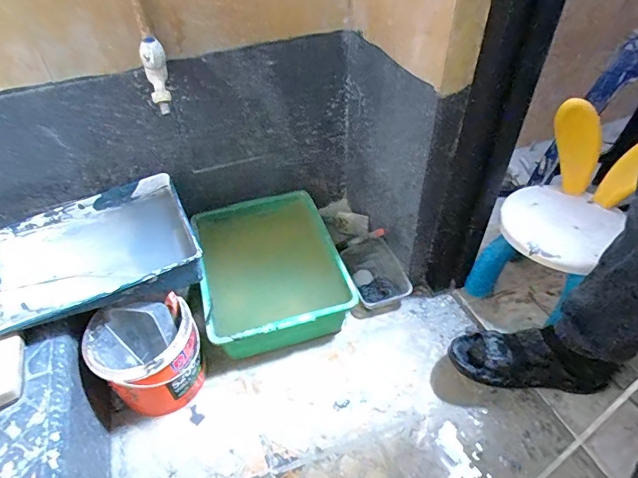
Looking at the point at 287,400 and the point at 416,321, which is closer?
the point at 287,400

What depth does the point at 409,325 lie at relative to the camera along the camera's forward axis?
946 millimetres

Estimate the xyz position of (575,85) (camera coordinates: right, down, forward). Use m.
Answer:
(0.770, -0.464, 1.299)

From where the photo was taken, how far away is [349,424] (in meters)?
0.790

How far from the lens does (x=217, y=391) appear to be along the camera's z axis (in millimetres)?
829

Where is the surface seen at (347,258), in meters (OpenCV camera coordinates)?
(0.068, 0.049, 1.019)

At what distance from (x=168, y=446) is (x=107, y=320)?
26.3 cm

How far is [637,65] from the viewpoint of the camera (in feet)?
2.637

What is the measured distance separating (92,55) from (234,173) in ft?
1.294

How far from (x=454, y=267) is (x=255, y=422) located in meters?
0.530

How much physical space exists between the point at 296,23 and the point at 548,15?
1.615 feet

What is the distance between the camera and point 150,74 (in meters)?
0.693

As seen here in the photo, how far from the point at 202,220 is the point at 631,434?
0.941 m

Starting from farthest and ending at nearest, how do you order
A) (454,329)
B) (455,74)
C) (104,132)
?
(454,329)
(104,132)
(455,74)

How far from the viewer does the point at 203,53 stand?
0.824 metres

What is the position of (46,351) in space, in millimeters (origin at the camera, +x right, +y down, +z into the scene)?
(-461, 191, 673)

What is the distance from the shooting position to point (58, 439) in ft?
1.920

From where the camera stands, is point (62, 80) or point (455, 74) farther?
point (62, 80)

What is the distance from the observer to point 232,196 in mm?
1055

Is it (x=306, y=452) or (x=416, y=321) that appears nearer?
(x=306, y=452)

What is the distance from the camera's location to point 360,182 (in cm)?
104.6

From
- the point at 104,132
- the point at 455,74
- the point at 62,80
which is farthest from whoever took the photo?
the point at 104,132

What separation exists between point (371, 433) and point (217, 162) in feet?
2.253
